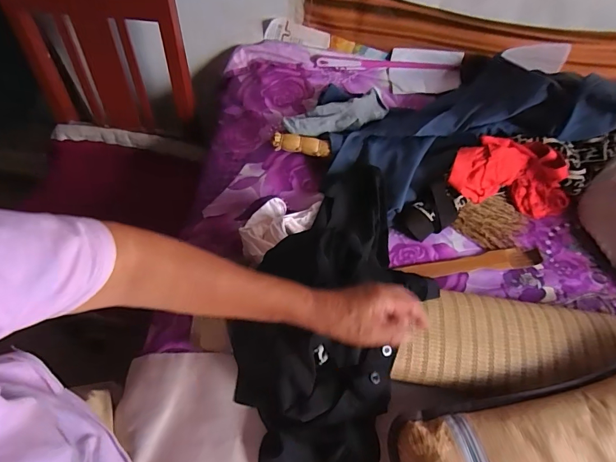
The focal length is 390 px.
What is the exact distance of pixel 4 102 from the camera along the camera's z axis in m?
1.59

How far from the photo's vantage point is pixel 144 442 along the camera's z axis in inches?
19.39

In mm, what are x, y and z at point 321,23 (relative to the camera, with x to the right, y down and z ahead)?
(27, -437, 831)

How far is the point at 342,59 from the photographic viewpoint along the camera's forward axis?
0.88 metres

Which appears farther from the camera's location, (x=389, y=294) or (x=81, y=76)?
(x=81, y=76)

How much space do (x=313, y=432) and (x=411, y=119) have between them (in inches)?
23.50

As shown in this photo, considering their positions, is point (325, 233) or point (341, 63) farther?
point (341, 63)

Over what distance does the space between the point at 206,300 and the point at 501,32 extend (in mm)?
805

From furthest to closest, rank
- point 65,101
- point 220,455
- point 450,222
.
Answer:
point 65,101 > point 450,222 > point 220,455

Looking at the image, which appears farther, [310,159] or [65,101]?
[65,101]

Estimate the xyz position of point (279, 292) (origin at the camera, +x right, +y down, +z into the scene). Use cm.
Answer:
(-2.7, 6.0, 37.9)

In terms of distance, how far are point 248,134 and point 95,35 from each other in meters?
0.37

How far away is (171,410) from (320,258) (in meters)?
0.28

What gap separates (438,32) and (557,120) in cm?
29.8

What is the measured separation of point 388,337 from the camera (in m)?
0.40

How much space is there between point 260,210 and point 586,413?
489mm

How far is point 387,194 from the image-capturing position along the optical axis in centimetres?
66.1

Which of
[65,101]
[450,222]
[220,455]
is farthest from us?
[65,101]

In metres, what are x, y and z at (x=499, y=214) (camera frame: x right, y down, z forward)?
(0.342, -0.030, 0.718)

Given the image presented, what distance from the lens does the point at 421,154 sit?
0.70 meters

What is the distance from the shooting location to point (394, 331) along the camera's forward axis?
1.313ft

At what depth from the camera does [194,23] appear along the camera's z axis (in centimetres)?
89.1

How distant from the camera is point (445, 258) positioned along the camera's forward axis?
672 millimetres
